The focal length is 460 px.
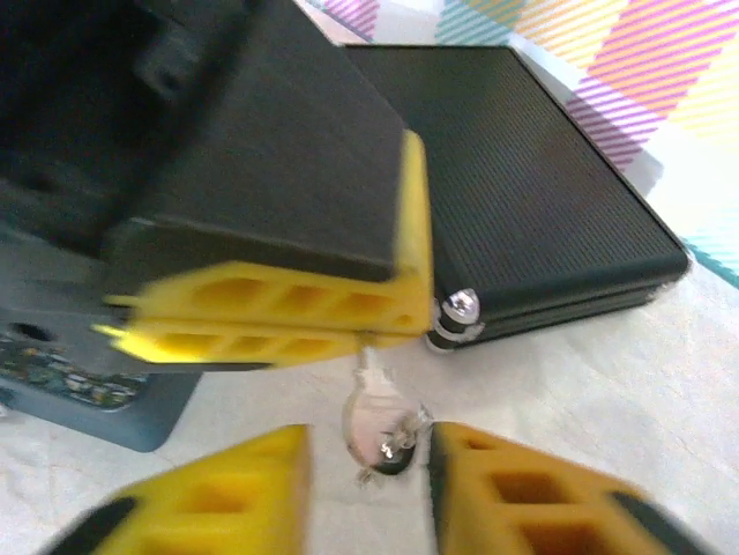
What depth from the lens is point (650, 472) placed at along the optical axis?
0.294 meters

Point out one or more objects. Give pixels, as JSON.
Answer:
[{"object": "padlock", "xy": [378, 426]}]

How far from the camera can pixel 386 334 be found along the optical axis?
0.093 m

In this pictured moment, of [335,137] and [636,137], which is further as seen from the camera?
[636,137]

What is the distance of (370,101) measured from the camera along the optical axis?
8.0cm

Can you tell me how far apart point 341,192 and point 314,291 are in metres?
0.016

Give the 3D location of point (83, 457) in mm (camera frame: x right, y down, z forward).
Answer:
(-150, 95, 240)

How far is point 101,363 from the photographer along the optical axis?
0.254 ft

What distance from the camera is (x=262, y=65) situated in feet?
0.218

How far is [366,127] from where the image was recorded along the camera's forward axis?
76 mm

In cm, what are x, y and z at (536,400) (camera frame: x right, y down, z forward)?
(11.8, 8.3, 31.0)

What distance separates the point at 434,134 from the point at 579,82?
20.1 cm

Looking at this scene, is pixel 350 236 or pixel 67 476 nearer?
pixel 350 236

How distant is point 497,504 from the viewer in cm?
6.1

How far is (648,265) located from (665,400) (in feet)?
0.335

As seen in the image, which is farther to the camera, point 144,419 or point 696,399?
point 696,399

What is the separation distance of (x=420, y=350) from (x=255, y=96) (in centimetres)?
27.0

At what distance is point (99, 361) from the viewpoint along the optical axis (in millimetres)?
76
